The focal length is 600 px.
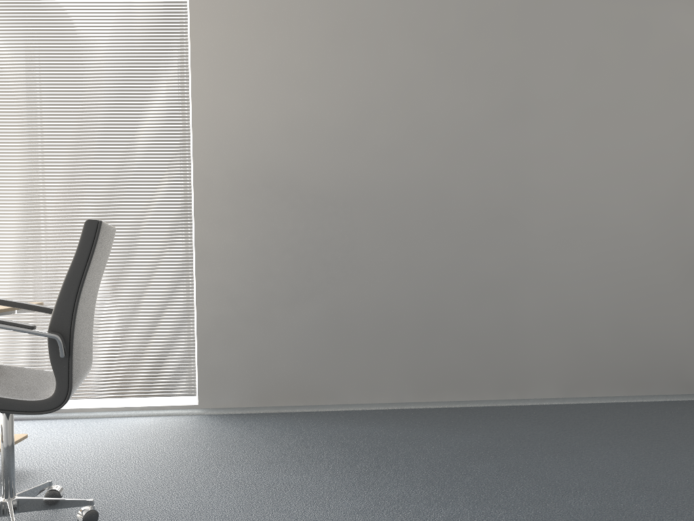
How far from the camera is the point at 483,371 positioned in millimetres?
3597

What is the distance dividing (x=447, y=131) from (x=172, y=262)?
1.82m

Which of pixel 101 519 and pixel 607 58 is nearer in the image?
pixel 101 519

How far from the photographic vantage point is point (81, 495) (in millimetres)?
2346

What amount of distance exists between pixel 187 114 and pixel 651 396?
326cm

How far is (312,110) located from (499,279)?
1.50 meters

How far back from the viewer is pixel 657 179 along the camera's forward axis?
11.9 feet

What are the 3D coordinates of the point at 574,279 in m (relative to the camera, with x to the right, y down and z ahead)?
(1.37, 0.11, 3.61)

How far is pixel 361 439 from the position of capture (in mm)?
2987

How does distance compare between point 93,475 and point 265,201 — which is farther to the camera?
point 265,201

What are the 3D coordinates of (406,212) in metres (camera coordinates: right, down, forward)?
(0.36, -0.28, 3.57)

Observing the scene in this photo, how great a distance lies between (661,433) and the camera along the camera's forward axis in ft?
9.80

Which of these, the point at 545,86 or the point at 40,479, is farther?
the point at 545,86

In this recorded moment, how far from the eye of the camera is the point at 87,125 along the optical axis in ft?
11.7

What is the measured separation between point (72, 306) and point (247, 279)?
1.70 meters

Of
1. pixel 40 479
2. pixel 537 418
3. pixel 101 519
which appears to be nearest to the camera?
pixel 101 519

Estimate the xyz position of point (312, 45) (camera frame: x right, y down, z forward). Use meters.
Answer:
(-0.20, -1.27, 3.54)

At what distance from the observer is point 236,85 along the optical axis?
3.53m

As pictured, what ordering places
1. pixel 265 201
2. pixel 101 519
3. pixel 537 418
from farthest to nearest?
pixel 265 201 > pixel 537 418 > pixel 101 519

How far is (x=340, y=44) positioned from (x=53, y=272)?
7.12ft

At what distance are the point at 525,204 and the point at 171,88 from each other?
2223 mm

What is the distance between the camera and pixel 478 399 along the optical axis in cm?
360

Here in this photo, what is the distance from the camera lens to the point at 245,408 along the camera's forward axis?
11.6ft
